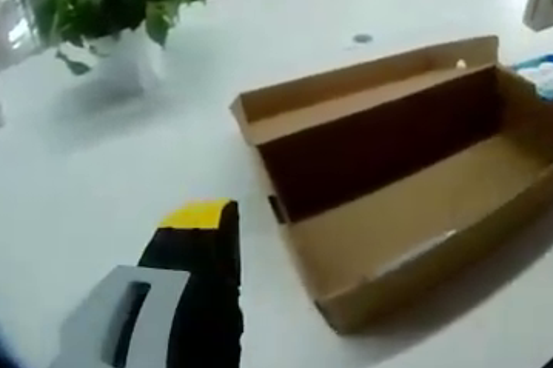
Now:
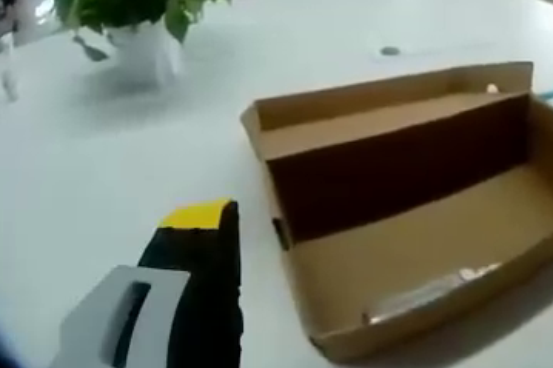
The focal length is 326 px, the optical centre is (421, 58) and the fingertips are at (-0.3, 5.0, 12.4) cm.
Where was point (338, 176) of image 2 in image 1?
[325, 153]
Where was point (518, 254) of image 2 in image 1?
[497, 209]
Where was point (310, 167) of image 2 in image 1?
[298, 147]
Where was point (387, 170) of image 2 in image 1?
[370, 144]
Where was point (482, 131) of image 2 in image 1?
[454, 103]
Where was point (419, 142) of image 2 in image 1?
[397, 117]
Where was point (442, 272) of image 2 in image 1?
[431, 234]
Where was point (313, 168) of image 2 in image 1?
[301, 148]
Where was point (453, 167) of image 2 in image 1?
[430, 138]
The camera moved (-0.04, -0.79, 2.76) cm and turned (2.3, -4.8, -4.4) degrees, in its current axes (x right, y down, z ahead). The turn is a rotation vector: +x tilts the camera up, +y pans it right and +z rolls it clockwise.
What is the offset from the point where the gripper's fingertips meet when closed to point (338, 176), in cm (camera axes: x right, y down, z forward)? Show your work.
Same point in image 1: (325, 153)
Lens distortion: too large to triangulate
Depth ~ 27.0 cm
Right of the camera ~ -7.4 cm
Down from the camera ~ 10.5 cm
From the fingertips = (right, down, depth) - fingertips = (-7.4, 10.5, 27.0) - (-0.3, 5.0, 12.4) = (-7.1, 5.5, 14.6) cm
Would closing now pinch that exact spot? no
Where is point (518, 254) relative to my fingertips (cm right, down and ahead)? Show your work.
Same point in image 1: (497, 209)
Lens distortion: too large to triangulate
Depth ~ 17.3 cm
Right of the camera ~ 6.1 cm
Down from the camera ~ 12.5 cm
From the fingertips = (right, down, depth) - fingertips = (6.1, 12.5, 17.3) - (-0.3, 5.0, 12.4) = (6.4, 7.5, 4.9) cm
Would closing now pinch that exact spot? no
